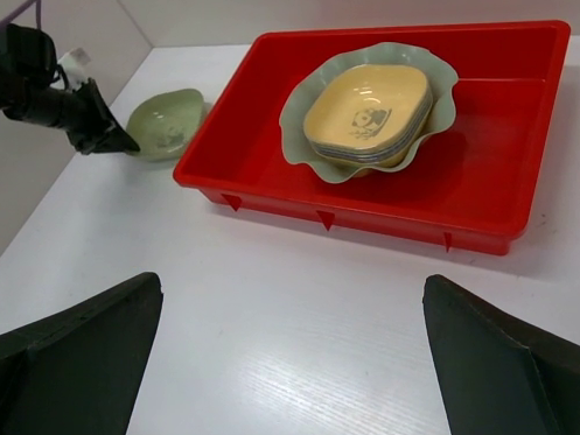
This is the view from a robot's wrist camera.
Input: Tell me how far into the scene the surface at (566, 423) sits, measured from the camera.
Output: approximately 65 mm
Input: What's the camera depth reading for the surface at (56, 341)?
Output: approximately 90 mm
Input: Of the surface at (242, 85) and the surface at (32, 399), which is a longer way from the camera?
Output: the surface at (242, 85)
Input: Which is closer: the surface at (455, 394), the surface at (447, 97)?
Output: the surface at (455, 394)
Input: Please report the distance between the lens and the surface at (212, 133).
Output: approximately 645 mm
Input: Estimate the real-world distance between the surface at (212, 133) and the surface at (56, 341).
Output: approximately 575 mm
